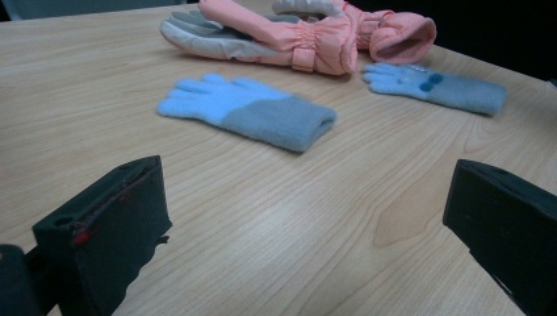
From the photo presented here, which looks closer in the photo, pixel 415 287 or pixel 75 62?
pixel 415 287

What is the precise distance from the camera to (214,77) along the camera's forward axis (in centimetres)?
26.3

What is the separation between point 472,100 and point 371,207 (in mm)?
182

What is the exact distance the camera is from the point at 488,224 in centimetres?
7.2

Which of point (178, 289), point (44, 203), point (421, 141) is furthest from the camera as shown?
point (421, 141)

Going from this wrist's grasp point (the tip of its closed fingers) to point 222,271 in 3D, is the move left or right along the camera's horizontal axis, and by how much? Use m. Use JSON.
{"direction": "left", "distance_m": 0.035}

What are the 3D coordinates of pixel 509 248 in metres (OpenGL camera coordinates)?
(0.054, -0.021, -0.067)

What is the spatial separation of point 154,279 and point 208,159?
0.268 ft

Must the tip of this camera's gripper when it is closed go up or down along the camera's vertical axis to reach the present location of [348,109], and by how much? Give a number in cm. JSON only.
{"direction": "up", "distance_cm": 5.0}

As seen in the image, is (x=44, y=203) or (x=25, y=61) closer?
(x=44, y=203)

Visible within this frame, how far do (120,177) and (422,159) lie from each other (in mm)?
198

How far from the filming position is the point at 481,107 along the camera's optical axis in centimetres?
26.4

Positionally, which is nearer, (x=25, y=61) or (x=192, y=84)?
(x=192, y=84)

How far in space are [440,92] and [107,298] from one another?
30.3 cm

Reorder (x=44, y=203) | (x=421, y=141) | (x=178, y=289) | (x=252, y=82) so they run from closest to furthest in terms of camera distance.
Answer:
1. (x=178, y=289)
2. (x=44, y=203)
3. (x=421, y=141)
4. (x=252, y=82)

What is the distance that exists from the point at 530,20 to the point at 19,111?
0.588 meters

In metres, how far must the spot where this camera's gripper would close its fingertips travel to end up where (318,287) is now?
0.053

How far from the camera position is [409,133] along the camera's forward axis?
0.760 feet

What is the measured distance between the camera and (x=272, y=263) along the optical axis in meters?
0.134

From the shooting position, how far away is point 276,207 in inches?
6.34

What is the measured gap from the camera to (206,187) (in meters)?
0.167

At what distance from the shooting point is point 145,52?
31.2cm

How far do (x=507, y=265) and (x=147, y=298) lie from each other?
0.407 feet

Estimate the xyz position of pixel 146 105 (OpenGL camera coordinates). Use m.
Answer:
(-0.107, 0.042, -0.229)

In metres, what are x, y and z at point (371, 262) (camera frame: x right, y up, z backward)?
(0.045, -0.051, -0.139)

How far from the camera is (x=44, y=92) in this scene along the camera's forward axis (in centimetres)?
23.2

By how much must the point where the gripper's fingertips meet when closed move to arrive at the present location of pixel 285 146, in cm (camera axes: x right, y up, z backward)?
(-0.5, 1.5, -8.4)
